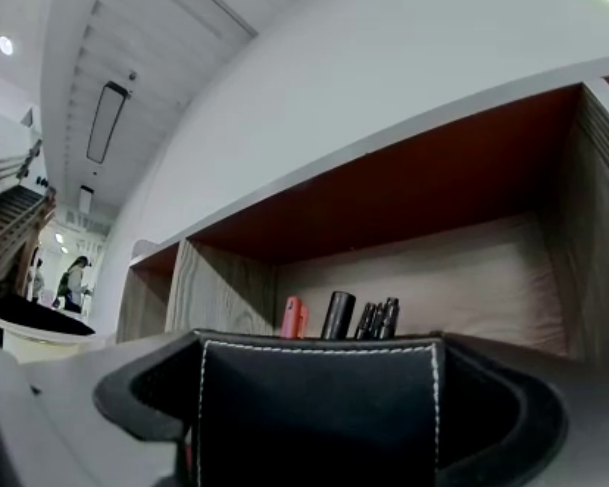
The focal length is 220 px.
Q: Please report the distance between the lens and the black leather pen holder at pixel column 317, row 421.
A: 8.4 centimeters
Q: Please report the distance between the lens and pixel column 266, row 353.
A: 9.6 centimeters
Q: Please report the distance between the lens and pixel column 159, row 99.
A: 162.9 centimeters
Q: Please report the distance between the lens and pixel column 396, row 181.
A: 11.8 centimeters
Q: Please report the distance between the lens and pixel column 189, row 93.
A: 162.3 centimeters
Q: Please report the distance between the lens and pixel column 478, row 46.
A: 18.3 centimeters
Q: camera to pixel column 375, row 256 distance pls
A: 22.1 centimeters
